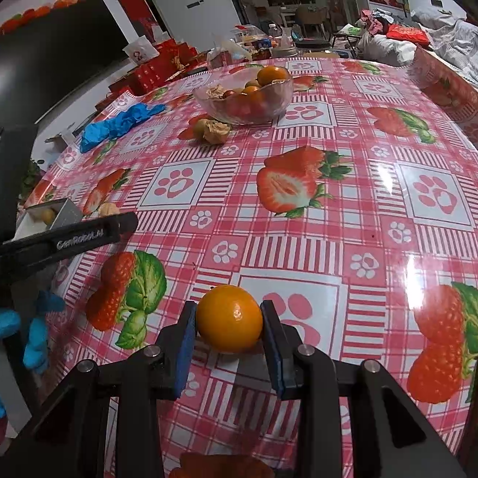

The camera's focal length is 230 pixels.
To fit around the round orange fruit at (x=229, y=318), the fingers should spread 31 mm.
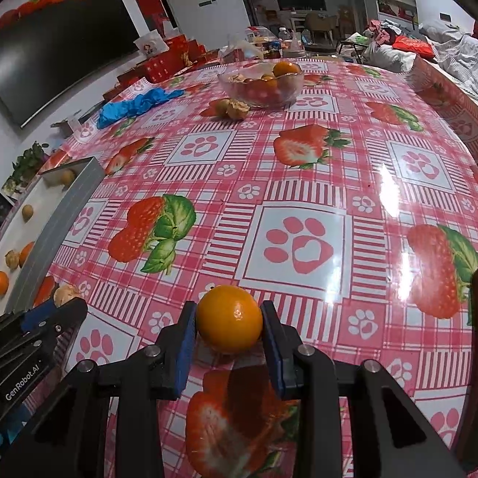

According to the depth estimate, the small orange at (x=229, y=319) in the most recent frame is 95 mm from the camera.
